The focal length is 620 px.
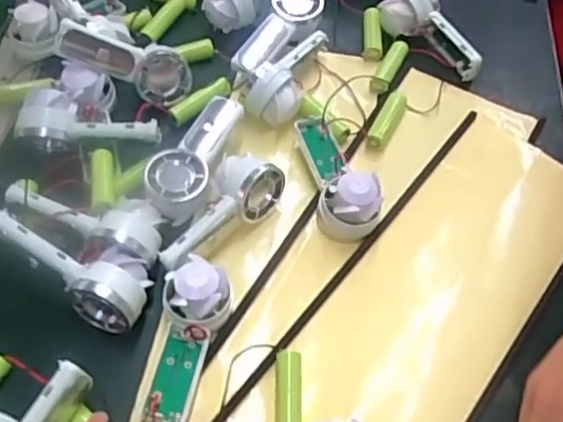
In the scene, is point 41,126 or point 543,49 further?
point 543,49

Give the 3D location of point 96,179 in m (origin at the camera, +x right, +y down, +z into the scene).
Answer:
(-0.118, -0.020, 0.393)

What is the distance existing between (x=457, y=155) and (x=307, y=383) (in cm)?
19.9

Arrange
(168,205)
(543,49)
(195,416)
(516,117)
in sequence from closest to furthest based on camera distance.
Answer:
(195,416) → (168,205) → (516,117) → (543,49)

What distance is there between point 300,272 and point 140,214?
0.105 meters

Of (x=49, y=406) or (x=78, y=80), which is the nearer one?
(x=49, y=406)

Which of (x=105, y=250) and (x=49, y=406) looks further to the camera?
(x=105, y=250)

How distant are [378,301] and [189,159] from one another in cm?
14.6

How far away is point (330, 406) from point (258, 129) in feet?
0.666

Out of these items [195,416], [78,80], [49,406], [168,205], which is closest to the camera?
[49,406]

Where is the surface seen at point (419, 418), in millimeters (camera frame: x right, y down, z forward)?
(74, 112, 335)

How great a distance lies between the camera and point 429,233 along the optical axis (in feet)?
1.325

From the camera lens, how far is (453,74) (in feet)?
1.589

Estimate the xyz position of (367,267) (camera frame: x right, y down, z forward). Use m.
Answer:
(0.054, 0.035, 0.389)

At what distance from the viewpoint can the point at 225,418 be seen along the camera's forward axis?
331mm

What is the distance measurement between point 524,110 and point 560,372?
0.241 meters

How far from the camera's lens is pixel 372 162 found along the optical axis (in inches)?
17.16

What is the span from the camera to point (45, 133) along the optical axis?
38.6 cm

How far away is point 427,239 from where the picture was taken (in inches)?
15.79

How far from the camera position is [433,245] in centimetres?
39.7

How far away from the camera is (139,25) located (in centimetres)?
48.8

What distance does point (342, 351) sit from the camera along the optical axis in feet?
1.195

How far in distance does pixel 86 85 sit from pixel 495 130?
0.954ft
